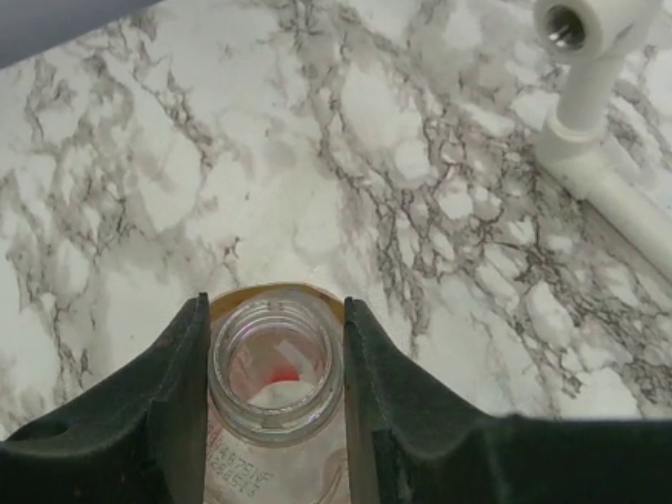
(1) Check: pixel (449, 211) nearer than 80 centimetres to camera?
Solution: yes
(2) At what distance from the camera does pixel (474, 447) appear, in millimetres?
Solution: roughly 40 millimetres
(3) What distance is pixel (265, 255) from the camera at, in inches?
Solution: roughly 15.4 inches
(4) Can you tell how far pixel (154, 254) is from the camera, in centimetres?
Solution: roughly 39.9 centimetres
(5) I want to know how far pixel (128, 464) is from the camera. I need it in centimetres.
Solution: roughly 7.5 centimetres
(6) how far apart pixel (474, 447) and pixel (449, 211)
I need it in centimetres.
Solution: roughly 36.4 centimetres
